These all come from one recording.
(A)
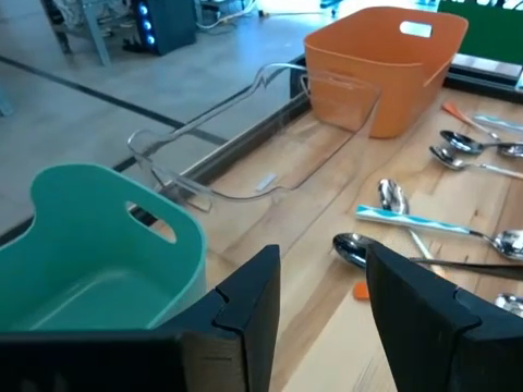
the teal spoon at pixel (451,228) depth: 359 millimeters
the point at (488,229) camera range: 364 millimeters
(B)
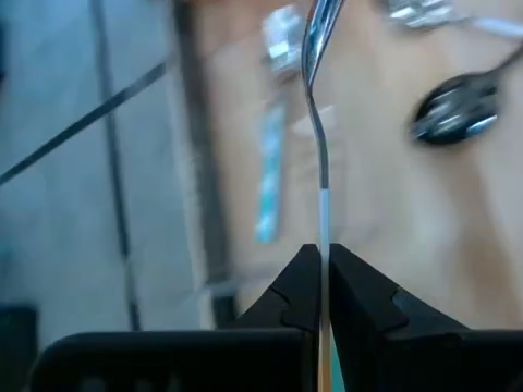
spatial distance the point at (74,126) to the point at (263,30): 2075 millimeters
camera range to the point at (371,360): 63 millimeters
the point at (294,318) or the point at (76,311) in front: the point at (294,318)
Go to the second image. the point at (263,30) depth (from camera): 344 millimeters
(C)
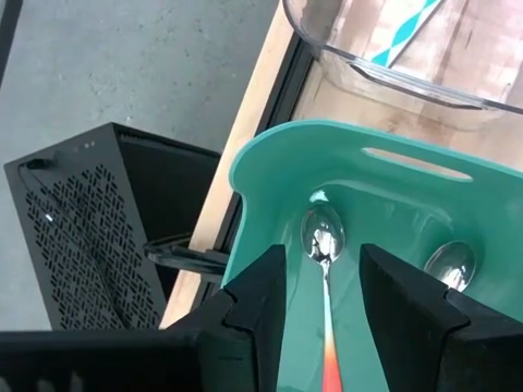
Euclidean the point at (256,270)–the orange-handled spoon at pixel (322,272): 209 millimeters
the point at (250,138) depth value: 299 millimeters
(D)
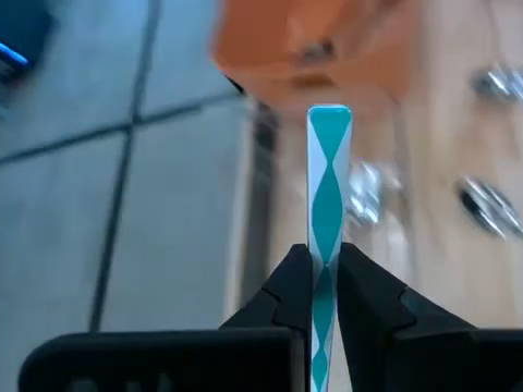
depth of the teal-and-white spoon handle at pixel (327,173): 87 millimeters
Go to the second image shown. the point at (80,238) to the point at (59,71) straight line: 1072 millimeters
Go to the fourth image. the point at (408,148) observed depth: 340 millimeters
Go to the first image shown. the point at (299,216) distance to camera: 403 millimeters
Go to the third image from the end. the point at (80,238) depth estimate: 1970 millimeters
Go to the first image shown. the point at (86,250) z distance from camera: 341 millimeters
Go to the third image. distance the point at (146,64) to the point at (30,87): 464 millimeters
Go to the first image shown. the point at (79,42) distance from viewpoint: 3553 millimeters
